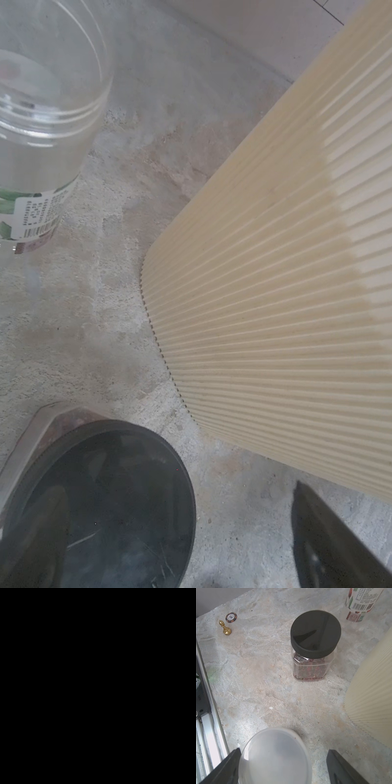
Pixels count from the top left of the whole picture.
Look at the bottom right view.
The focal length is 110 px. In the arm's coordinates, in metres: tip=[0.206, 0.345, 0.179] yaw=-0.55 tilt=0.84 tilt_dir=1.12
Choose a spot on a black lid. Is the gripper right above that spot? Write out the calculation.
Black lid: pixel (314, 633)
Going straight down, the gripper lands at: (291, 744)
Offset right in the image ~ 0.048 m
Offset up in the image ~ 0.172 m
Image right, in the arm's axes = (cos(yaw), sin(yaw)) = (cos(-0.55), sin(-0.55)) = (0.853, -0.523)
Image up, in the arm's axes = (-sin(yaw), cos(yaw)) = (0.523, 0.853)
Move = offset right * image right + offset up * image up = 0.048 * (0.853, -0.523) + 0.172 * (0.523, 0.853) = (0.131, 0.122) m
New position = tip + move = (0.206, 0.345) + (0.131, 0.122) = (0.337, 0.467) m
Length of the move = sqrt(0.131**2 + 0.122**2) = 0.179 m
Lined up (within 0.02 m)? 0.179 >= 0.02, so no
